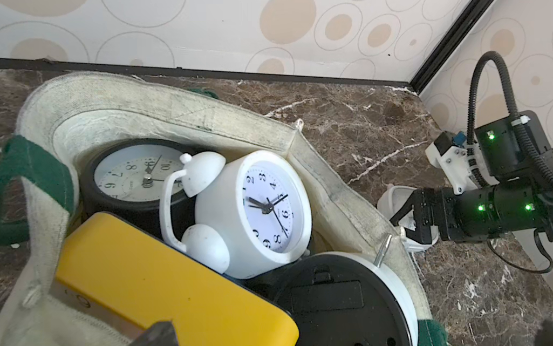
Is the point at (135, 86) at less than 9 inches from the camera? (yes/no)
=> no
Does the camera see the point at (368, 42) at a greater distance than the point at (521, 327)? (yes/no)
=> yes
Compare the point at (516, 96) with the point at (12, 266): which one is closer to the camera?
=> point at (12, 266)
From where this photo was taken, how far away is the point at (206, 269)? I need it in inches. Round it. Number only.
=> 9
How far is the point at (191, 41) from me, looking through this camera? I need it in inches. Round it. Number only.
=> 24
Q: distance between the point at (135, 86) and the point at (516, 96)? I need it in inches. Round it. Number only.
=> 29
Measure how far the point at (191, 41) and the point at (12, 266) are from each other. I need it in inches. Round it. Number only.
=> 14
